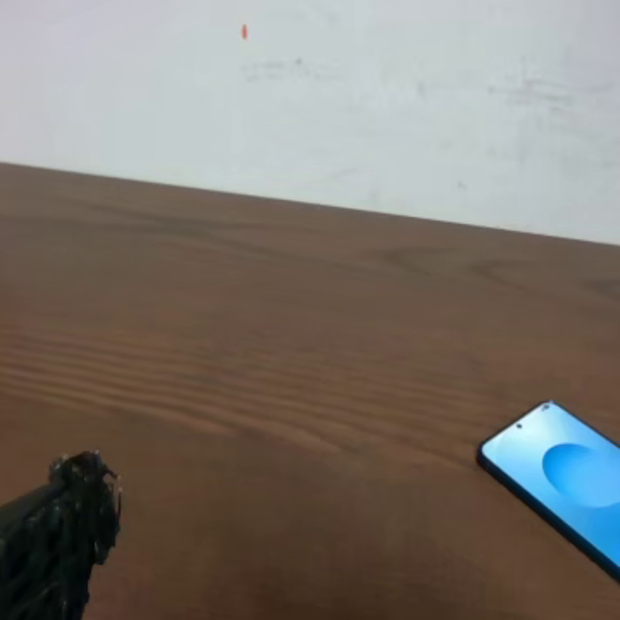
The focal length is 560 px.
**Question:** Determine the axial distance between the fingertips and the phone. (Unit: mm) Leave out the unit.
**Answer:** 168

**Question:** left shift needed to align gripper with the phone?
**Answer:** No.

